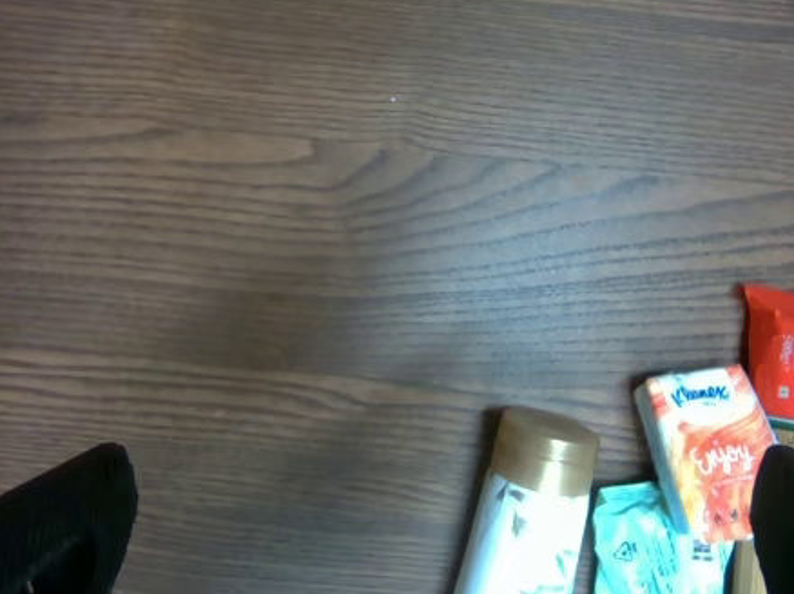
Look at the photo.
Question: What displacement of the mint-green packet @ x=657, y=562, in camera-frame left/right, up/down and forward/back, would make it coincide with the orange carton @ x=706, y=422? I need it in m.
Answer: Right by 0.023 m, up by 0.067 m, forward by 0.000 m.

Question: For grasp planning: is the width of the orange carton @ x=706, y=422 more than 0.02 m? Answer yes or no.
Answer: Yes.

